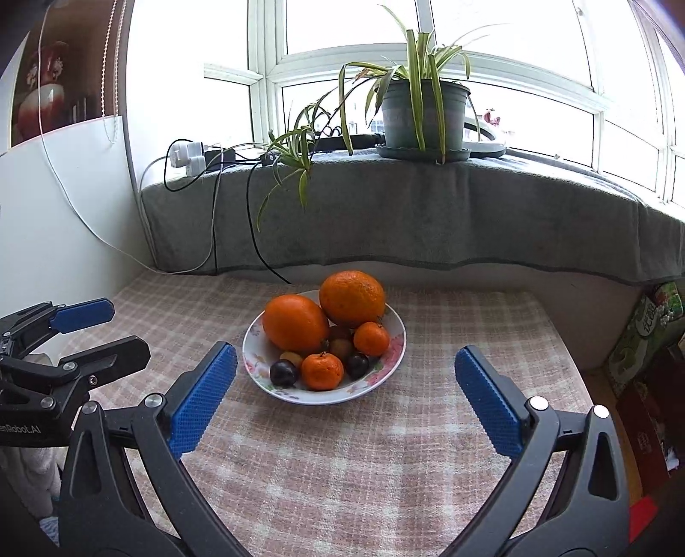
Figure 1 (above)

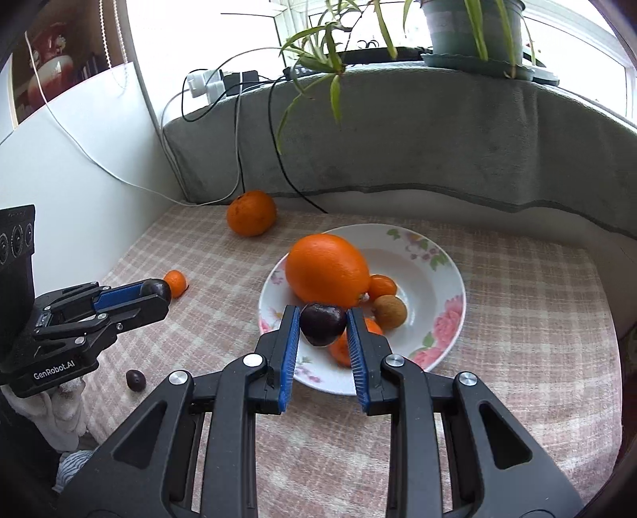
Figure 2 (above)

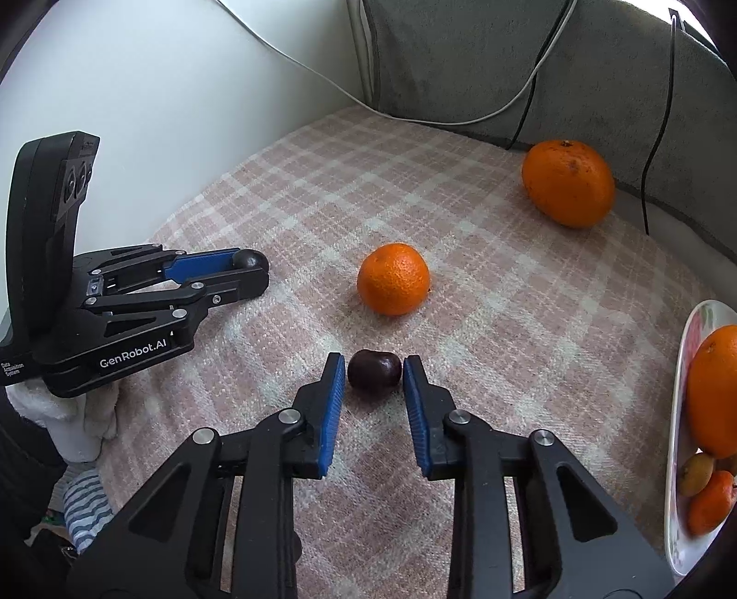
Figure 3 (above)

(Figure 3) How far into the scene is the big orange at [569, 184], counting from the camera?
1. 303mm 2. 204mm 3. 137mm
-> 3
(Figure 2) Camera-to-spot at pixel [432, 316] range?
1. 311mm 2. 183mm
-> 2
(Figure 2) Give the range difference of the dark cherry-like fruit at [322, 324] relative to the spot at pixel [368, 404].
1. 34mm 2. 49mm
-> 2
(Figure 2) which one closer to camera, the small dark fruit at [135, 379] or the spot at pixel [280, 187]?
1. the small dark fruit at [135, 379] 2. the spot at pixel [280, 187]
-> 1
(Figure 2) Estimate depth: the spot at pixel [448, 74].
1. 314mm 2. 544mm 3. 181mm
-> 3
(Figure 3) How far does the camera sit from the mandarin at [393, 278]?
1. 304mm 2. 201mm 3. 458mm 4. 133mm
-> 4
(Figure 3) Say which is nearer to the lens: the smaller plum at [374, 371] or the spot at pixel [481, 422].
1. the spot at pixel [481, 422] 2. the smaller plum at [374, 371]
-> 1
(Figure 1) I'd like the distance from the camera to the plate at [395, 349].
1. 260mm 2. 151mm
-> 1
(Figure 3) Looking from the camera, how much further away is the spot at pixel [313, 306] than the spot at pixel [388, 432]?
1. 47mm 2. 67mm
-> 1
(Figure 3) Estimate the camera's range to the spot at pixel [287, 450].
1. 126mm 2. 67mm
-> 2
